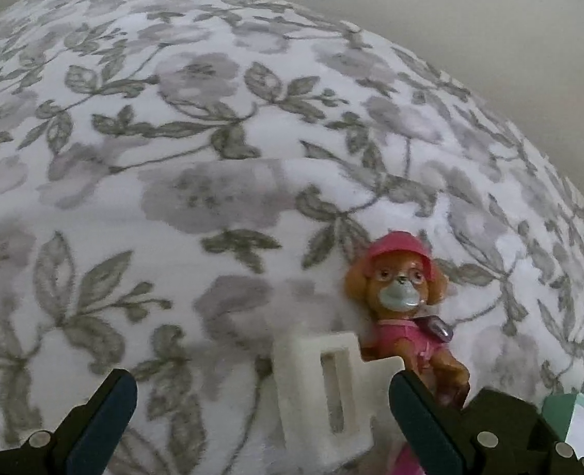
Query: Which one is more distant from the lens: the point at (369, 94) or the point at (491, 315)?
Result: The point at (369, 94).
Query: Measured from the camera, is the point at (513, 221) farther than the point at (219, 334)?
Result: Yep.
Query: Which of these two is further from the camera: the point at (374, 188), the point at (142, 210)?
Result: The point at (374, 188).
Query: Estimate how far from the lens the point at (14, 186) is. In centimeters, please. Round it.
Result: 14 cm.
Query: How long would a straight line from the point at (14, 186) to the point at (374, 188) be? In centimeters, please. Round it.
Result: 22 cm.
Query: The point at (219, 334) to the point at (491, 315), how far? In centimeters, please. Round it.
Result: 16 cm.
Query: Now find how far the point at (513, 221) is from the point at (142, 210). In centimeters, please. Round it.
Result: 26 cm.
